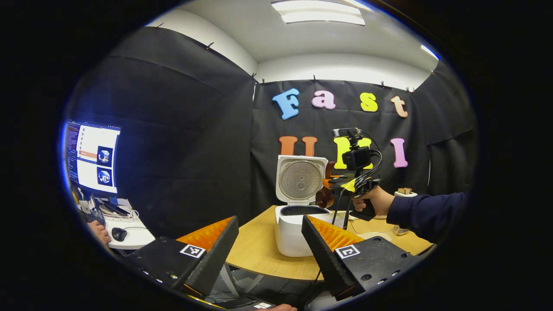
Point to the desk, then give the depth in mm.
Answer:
(259, 246), 412 mm

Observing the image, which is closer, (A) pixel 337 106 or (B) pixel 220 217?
(B) pixel 220 217

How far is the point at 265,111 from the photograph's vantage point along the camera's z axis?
1.231 m

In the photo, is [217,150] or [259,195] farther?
[259,195]

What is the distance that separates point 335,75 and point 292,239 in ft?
6.779

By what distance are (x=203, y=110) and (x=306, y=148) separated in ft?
2.799

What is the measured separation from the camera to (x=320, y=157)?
1.905ft

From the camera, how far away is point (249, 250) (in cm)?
37.4

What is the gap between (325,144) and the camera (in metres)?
1.089

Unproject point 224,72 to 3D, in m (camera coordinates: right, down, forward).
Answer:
(-0.413, -0.768, 0.837)

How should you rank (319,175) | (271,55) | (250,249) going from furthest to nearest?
(271,55) > (319,175) > (250,249)

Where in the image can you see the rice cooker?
(298, 229)

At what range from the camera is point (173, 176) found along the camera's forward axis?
1.992 ft

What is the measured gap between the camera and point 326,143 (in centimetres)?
108.8

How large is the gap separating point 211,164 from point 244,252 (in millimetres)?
676

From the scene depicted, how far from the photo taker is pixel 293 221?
32.7 centimetres

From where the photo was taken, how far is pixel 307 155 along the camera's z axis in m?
1.107

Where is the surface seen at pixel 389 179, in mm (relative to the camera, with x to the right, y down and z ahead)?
(946, 206, 852)

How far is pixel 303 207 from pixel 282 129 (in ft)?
2.731
